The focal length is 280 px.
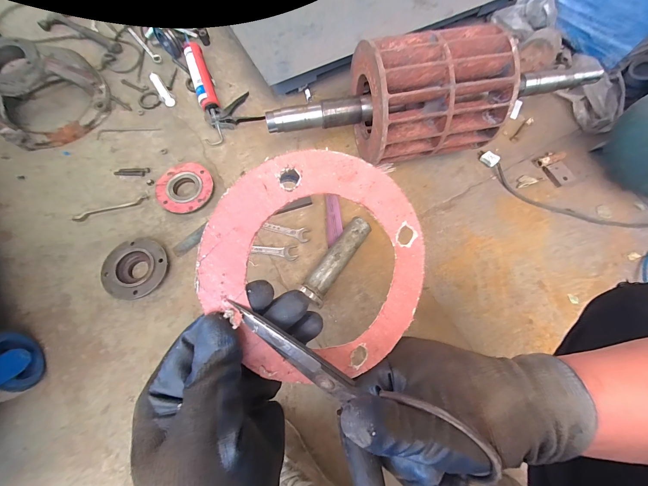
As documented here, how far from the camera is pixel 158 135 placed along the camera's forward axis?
0.873 m

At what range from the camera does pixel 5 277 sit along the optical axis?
717 mm

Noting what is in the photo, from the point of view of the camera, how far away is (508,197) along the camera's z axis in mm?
802

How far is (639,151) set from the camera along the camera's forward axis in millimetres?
695

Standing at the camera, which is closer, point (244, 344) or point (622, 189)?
point (244, 344)

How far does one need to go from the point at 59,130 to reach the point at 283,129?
72.9cm

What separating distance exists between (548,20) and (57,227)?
1.692 metres

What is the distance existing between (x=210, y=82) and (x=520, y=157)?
1.004m

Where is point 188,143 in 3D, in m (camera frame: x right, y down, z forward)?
(-0.426, -0.309, 0.862)

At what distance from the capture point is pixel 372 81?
628 millimetres

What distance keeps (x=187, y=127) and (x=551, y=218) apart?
1117mm

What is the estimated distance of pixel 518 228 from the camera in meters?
0.769

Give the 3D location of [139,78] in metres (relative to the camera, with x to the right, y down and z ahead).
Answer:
(-0.637, -0.567, 0.949)

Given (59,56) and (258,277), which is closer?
(258,277)

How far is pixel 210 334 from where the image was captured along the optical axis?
15.8 cm

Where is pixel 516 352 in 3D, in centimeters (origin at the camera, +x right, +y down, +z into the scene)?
(46.9, 26.8, 67.1)

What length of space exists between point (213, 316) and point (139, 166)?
88.4 centimetres

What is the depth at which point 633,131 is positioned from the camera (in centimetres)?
68.8

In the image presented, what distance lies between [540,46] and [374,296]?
3.093 feet

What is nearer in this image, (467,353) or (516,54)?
(467,353)

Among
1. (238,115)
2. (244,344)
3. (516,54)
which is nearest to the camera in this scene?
(244,344)

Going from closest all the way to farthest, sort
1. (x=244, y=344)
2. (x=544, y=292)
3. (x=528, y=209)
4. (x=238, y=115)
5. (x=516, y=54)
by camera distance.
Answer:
(x=244, y=344) < (x=516, y=54) < (x=544, y=292) < (x=528, y=209) < (x=238, y=115)

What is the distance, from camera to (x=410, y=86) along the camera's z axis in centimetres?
62.6
